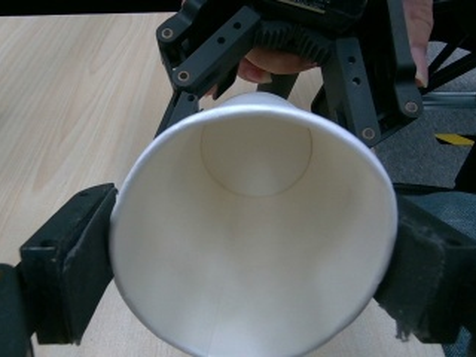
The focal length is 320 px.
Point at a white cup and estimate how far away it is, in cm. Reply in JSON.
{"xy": [200, 246], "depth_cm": 10.3}
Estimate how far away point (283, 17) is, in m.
0.14
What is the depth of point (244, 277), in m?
0.10
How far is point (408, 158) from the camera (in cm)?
105.8
